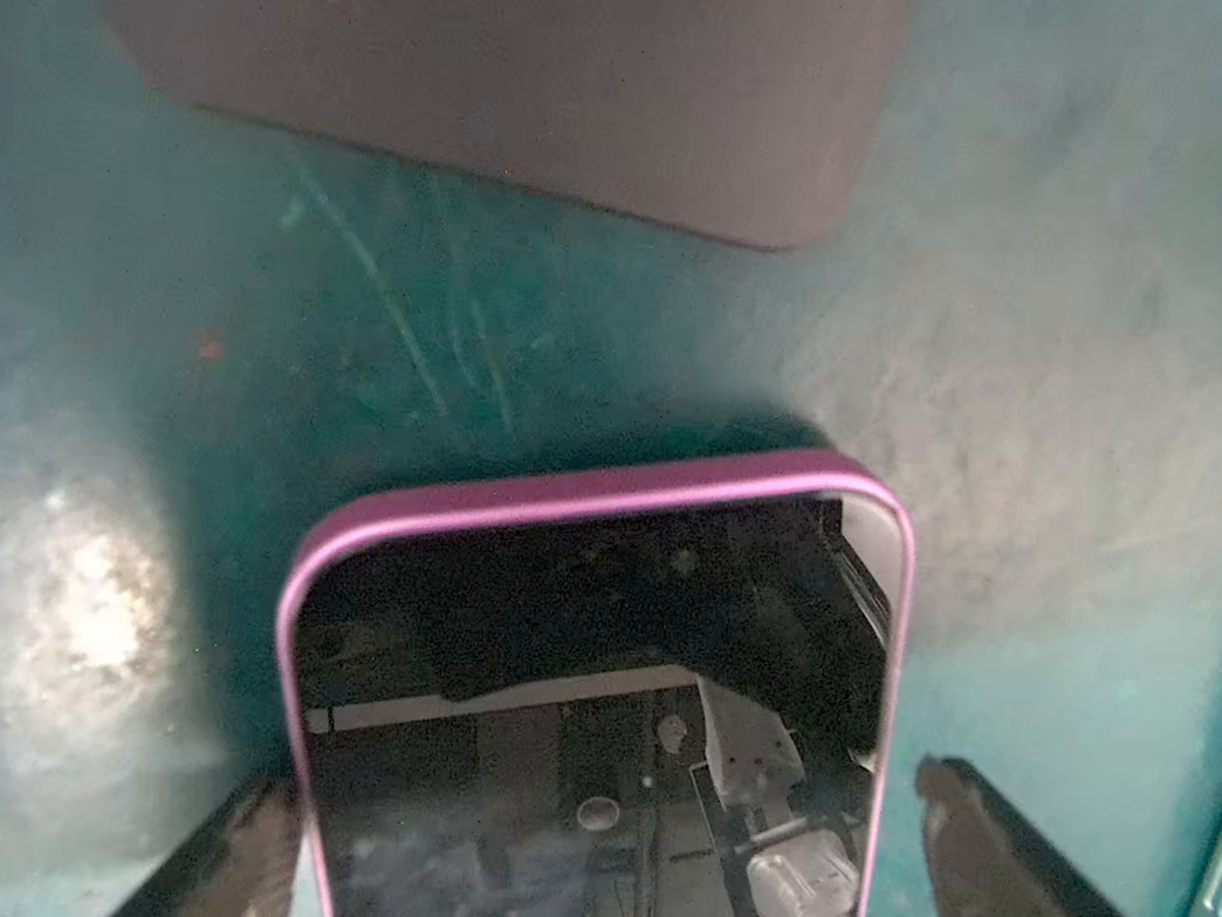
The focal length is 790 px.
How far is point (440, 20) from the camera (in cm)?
7.0
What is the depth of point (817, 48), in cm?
7.8
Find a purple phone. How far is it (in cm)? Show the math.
Pixel: (590, 668)
Edges: (296, 772), (884, 772)
Size in the image = 884 − 296 = 588 px
Actual size ≈ 7.2 cm
Depth = focal length × actual size ÷ size in the image = 790 × 7.2 ÷ 588 = 9.7 cm
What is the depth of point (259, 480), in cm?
8.6
